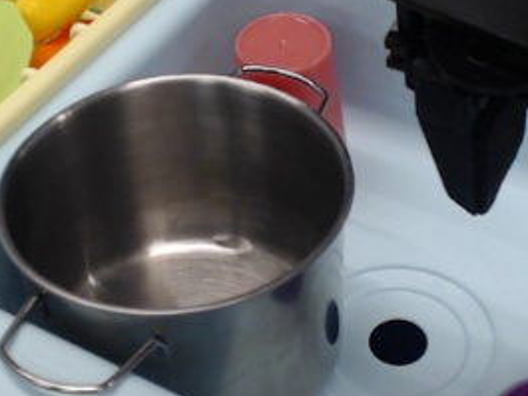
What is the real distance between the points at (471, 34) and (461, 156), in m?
0.031
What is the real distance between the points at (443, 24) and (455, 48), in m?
0.006
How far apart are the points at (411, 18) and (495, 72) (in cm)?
2.2
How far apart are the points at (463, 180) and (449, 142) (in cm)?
1.5
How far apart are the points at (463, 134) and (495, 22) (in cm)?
3.2
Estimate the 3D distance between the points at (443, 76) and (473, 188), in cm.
3.8
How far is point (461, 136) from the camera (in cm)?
27.3
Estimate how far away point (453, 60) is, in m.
0.263
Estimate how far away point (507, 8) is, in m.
0.250
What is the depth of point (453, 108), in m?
0.266
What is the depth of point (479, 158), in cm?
28.1
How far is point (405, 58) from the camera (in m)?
0.276
